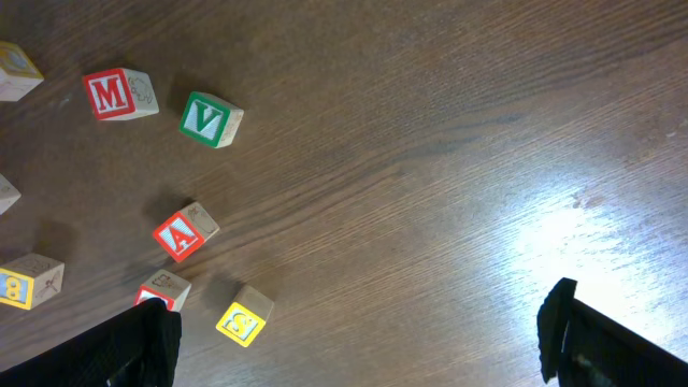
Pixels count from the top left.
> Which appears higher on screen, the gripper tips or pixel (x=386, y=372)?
In the picture, the gripper tips appear higher than pixel (x=386, y=372).
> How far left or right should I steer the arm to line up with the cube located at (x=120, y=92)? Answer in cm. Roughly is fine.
Roughly 15 cm left.
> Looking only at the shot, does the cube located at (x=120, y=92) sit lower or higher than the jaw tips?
In the shot, the cube located at (x=120, y=92) appears higher than the jaw tips.
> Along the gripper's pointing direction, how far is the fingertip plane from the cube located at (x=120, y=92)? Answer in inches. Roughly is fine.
It's 7 in.
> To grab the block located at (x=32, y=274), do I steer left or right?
It's left for the block located at (x=32, y=274).
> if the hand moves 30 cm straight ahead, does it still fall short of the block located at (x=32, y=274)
nope
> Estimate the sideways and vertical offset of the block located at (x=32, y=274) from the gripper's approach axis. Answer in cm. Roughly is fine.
Go 25 cm left and 10 cm down.
